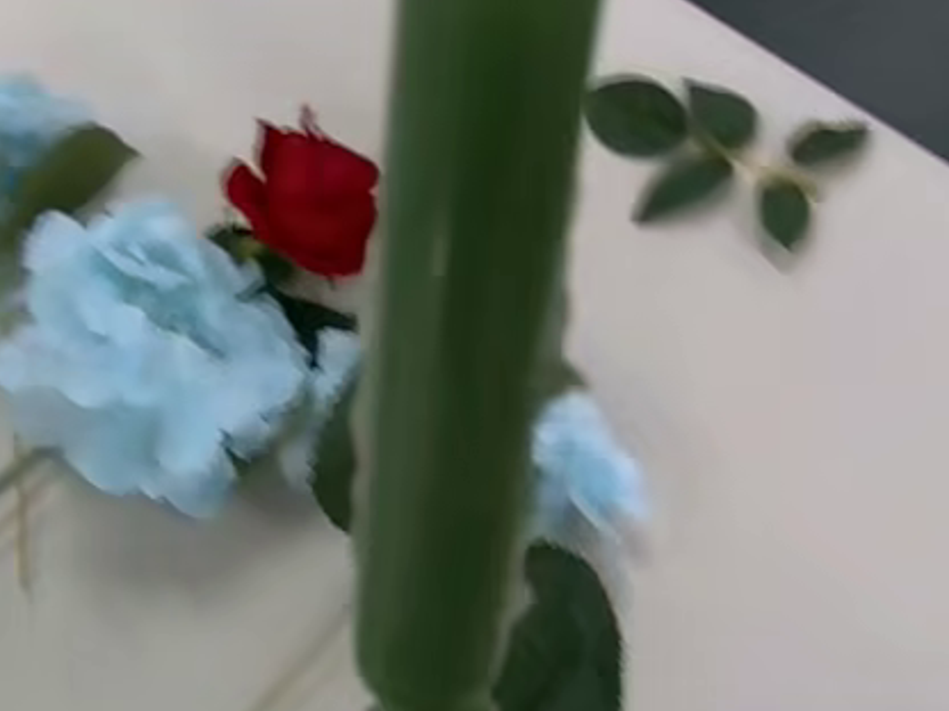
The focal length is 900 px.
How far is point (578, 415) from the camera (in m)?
0.41
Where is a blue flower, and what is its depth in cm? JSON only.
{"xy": [133, 347], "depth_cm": 40.2}
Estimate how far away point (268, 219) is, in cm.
46.0
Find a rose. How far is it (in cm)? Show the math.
Position in the image: (309, 199)
Opposite edges: (259, 158), (369, 235)
Size in the image = √((369 - 259)² + (235 - 158)²) = 134 px
Real size ≈ 6.9 cm
Distance = focal length × real size / size in the image = 900 × 6.9 / 134 = 46.3 cm
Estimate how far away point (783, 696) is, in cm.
37.8
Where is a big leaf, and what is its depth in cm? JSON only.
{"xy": [564, 671], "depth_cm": 39.8}
